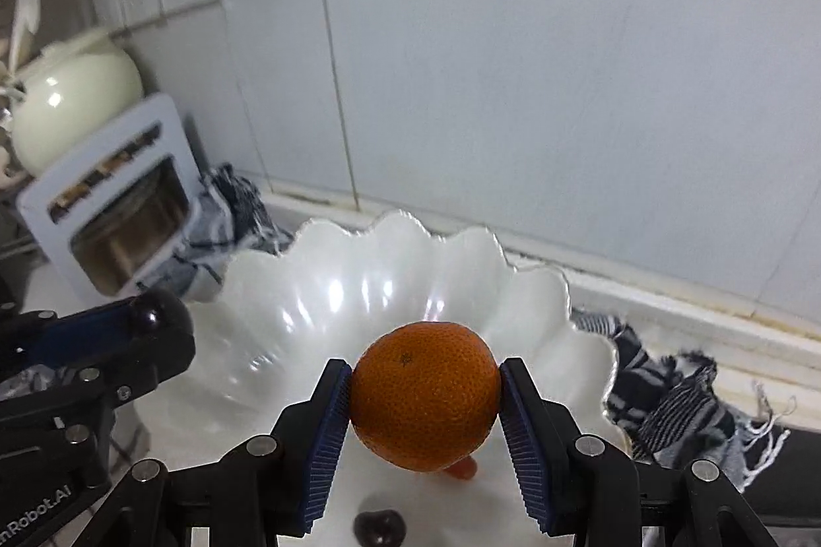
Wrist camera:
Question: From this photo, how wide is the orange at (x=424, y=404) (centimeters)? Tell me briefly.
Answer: 4.1 centimeters, roughly.

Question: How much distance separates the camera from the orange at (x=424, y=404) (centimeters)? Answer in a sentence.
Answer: Its depth is about 9.9 centimeters.

